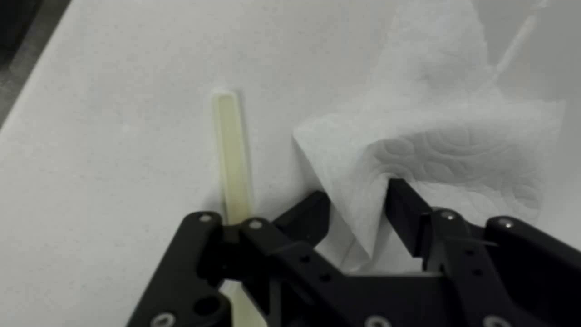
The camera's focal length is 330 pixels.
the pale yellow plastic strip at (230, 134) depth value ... 13 cm
